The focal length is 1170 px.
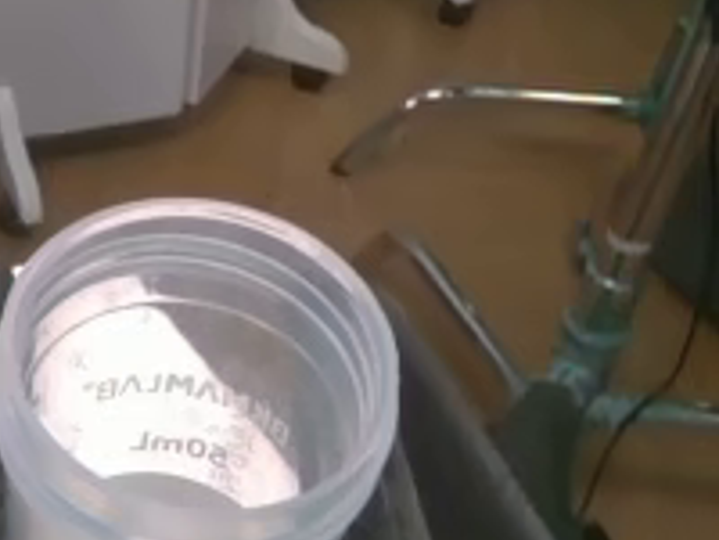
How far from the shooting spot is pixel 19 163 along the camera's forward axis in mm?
1325

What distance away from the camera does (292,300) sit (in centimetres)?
11.8

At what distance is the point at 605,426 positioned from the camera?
122.8 cm

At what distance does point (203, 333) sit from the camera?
122 mm

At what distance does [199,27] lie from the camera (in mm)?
1417

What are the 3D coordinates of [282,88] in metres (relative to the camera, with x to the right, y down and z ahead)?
(-0.110, -0.244, 1.619)

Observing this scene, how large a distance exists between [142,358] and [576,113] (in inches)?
62.40

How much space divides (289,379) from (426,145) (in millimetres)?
1460

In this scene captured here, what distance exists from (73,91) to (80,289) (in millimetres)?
1333

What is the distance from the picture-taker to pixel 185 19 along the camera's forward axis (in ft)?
4.62

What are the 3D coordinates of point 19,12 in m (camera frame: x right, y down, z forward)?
(-0.380, -0.293, 1.291)

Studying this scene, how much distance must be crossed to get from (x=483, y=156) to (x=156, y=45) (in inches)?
17.36

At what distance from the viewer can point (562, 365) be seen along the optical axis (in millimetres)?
1030

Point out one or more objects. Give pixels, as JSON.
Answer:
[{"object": "clear empty tube", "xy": [181, 480]}]

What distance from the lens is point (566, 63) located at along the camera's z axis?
1.76 m
